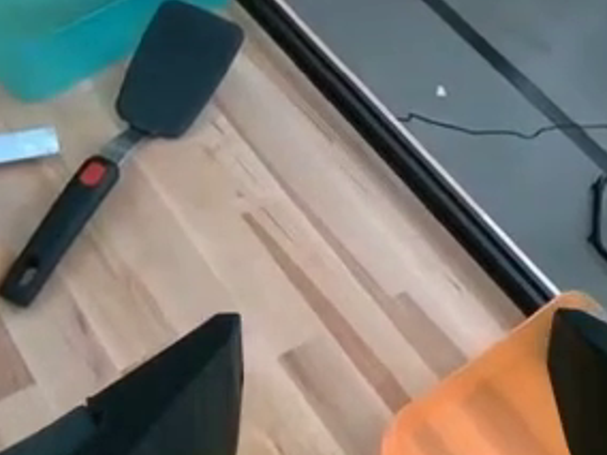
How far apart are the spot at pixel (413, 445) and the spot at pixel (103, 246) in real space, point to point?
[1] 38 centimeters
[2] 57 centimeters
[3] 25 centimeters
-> [3]
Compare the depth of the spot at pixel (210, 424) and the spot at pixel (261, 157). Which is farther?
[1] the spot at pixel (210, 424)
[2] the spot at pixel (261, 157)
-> [2]
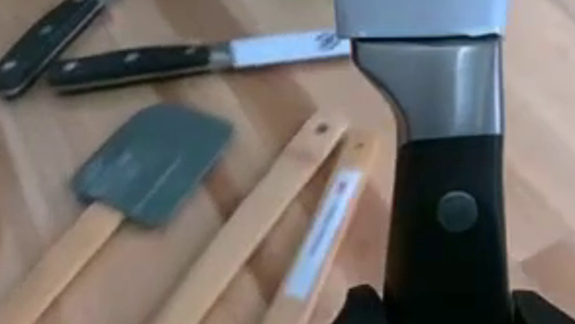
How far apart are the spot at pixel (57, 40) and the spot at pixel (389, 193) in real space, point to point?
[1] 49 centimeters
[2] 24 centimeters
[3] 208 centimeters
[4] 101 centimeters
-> [2]
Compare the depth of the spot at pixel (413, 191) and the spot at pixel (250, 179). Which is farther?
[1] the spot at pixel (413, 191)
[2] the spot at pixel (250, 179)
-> [2]
